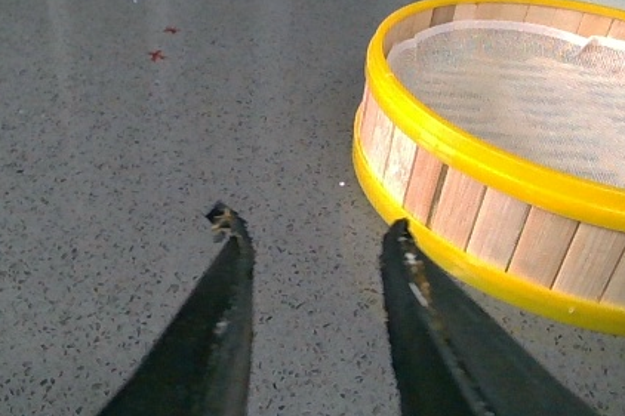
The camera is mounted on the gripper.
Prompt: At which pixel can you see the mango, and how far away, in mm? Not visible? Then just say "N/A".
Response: N/A

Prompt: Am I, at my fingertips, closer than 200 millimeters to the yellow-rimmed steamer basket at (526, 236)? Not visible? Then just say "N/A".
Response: Yep.

